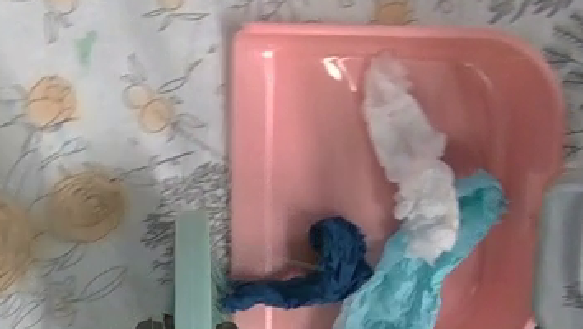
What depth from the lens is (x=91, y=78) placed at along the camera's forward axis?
0.821ft

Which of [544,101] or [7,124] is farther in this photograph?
[544,101]

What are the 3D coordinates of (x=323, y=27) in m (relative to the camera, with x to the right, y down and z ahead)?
(0.011, -0.051, 0.277)

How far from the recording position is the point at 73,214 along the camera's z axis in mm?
253

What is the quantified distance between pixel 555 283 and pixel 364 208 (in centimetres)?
12.1

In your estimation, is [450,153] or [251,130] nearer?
[251,130]

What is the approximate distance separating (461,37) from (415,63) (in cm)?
2.0

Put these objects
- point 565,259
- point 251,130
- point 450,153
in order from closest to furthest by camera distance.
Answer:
point 565,259 → point 251,130 → point 450,153

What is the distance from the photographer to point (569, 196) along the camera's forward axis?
0.19m

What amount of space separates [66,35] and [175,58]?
0.04m

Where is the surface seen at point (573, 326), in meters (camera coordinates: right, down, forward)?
(0.071, 0.042, 0.185)

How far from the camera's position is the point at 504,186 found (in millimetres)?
309

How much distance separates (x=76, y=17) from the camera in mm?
246

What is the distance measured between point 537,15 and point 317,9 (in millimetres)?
103

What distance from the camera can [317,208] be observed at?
0.29m

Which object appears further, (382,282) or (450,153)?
(450,153)

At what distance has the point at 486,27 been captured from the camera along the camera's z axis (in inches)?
12.37

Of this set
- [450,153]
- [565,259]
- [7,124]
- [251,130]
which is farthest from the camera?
[450,153]

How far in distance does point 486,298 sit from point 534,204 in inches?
1.76

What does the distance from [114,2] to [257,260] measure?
113mm

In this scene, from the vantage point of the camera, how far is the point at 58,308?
25.5 centimetres

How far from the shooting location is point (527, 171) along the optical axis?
311 millimetres

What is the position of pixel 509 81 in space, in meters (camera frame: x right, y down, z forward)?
(0.088, -0.033, 0.309)
